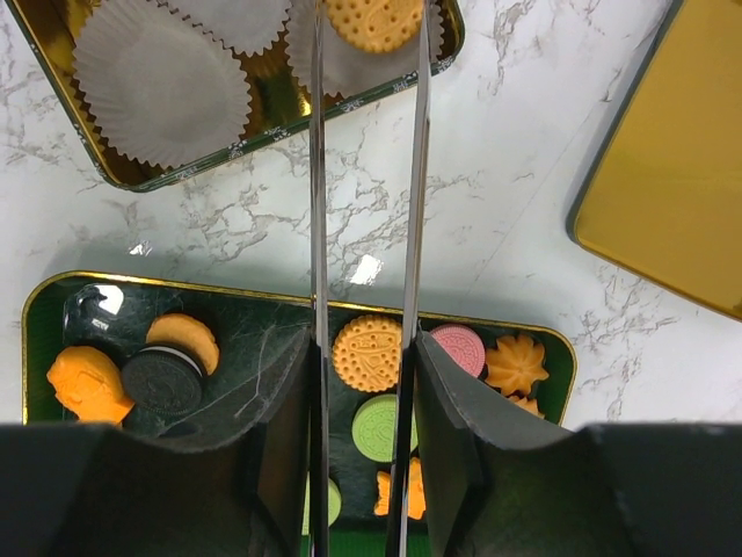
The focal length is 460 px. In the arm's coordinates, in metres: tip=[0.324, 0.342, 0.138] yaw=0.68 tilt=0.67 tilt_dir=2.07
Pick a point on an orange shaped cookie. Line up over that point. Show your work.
Orange shaped cookie: at (516, 362)
Where the gripper would land: (336, 272)
Error right in the image ≈ 0.110 m
Error up in the image ≈ -0.059 m
Image right, in the arm's axes = (cos(yaw), sin(yaw)) = (cos(0.68), sin(0.68)) = (0.778, 0.629)
Image up, in the arm's axes = (-sin(yaw), cos(yaw)) = (-0.629, 0.778)
Move = error right * image right + error up * image up = 0.110 * (0.778, 0.629) + (-0.059) * (-0.629, 0.778) = (0.123, 0.023) m
New position = tip + move = (0.324, 0.342) + (0.123, 0.023) = (0.447, 0.365) m
Distance to move = sqrt(0.123^2 + 0.023^2) = 0.125 m
Lined up to begin with (within 0.02 m)? 0.125 >= 0.02, so no
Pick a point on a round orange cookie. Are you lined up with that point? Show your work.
Round orange cookie: at (179, 330)
Where the gripper would land: (336, 272)
Error right in the image ≈ -0.089 m
Error up in the image ≈ -0.026 m
Image right, in the arm's axes = (cos(yaw), sin(yaw)) = (cos(0.68), sin(0.68)) = (0.778, 0.629)
Image up, in the arm's axes = (-sin(yaw), cos(yaw)) = (-0.629, 0.778)
Move = error right * image right + error up * image up = -0.089 * (0.778, 0.629) + (-0.026) * (-0.629, 0.778) = (-0.053, -0.076) m
New position = tip + move = (0.324, 0.342) + (-0.053, -0.076) = (0.271, 0.266) m
Distance to move = sqrt((-0.053)^2 + (-0.076)^2) = 0.093 m
Lined up (within 0.02 m)? 0.093 >= 0.02, so no
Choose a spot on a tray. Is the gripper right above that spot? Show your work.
Tray: at (50, 23)
Where the gripper would land: (336, 272)
Error right in the image ≈ -0.123 m
Error up in the image ≈ 0.120 m
Image right, in the arm's axes = (cos(yaw), sin(yaw)) = (cos(0.68), sin(0.68)) = (0.778, 0.629)
Image up, in the arm's axes = (-sin(yaw), cos(yaw)) = (-0.629, 0.778)
Move = error right * image right + error up * image up = -0.123 * (0.778, 0.629) + 0.120 * (-0.629, 0.778) = (-0.171, 0.016) m
New position = tip + move = (0.324, 0.342) + (-0.171, 0.016) = (0.153, 0.358) m
Distance to move = sqrt((-0.171)^2 + 0.016^2) = 0.172 m
Lined up (within 0.02 m)? 0.172 >= 0.02, so no
